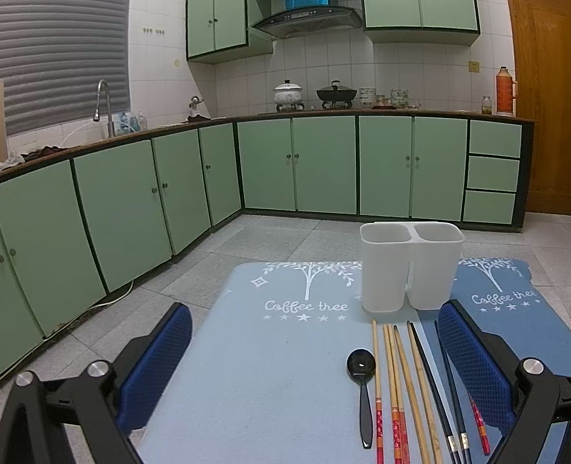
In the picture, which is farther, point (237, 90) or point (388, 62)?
point (237, 90)

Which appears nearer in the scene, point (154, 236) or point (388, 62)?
point (154, 236)

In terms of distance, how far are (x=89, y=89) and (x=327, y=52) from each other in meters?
1.90

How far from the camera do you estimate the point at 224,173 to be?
7.298 ft

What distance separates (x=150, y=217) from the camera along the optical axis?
5.163ft

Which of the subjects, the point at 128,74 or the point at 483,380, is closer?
the point at 483,380

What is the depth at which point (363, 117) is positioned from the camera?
1.85m

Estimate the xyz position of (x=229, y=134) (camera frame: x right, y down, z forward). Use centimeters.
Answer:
(-43.6, -73.5, 222.6)

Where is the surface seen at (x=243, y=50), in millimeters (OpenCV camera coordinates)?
(-387, -1520, 2239)

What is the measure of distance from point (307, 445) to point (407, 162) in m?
1.90

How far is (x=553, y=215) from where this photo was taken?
1875 millimetres

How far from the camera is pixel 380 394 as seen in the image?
11.89 inches

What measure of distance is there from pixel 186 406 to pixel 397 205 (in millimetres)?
1946

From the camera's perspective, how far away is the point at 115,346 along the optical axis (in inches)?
43.41

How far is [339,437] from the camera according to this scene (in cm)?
26.0

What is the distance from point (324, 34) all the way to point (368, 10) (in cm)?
65.0

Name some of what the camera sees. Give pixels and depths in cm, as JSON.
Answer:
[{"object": "pale-blue mat", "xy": [240, 374], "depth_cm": 35.8}]

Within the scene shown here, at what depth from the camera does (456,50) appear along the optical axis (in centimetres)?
181.0
